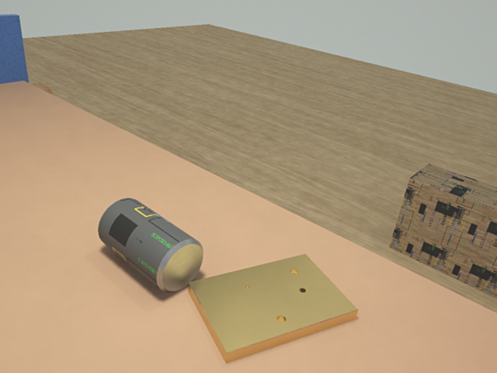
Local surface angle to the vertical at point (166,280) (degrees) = 0
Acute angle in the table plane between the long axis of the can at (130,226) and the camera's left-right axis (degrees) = 42
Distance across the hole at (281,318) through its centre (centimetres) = 0.9
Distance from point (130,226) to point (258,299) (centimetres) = 16.5
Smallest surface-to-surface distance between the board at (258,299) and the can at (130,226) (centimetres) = 0.5
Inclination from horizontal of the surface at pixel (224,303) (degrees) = 0
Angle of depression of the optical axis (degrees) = 28
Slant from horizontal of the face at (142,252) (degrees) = 62
